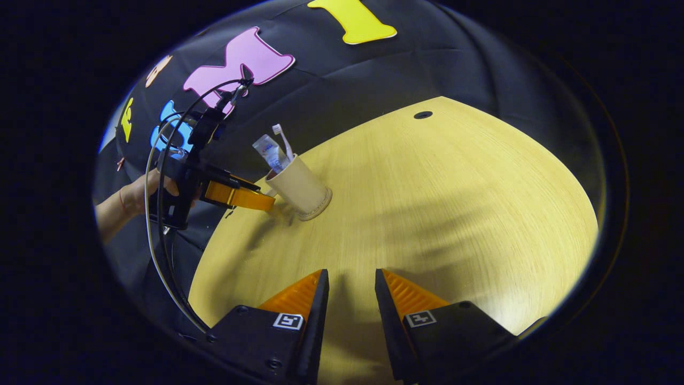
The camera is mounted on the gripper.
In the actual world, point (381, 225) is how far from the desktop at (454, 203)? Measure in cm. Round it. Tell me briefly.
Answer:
Close to 10 cm.
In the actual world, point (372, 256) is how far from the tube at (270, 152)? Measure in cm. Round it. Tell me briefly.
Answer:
Close to 23 cm.
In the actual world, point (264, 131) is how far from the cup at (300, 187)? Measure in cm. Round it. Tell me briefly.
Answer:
Close to 38 cm.
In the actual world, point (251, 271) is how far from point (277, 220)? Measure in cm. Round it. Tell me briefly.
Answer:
Close to 14 cm.
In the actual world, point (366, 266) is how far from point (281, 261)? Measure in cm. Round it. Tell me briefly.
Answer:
Close to 16 cm.
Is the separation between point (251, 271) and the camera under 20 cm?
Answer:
no
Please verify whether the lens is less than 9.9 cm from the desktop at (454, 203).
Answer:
no
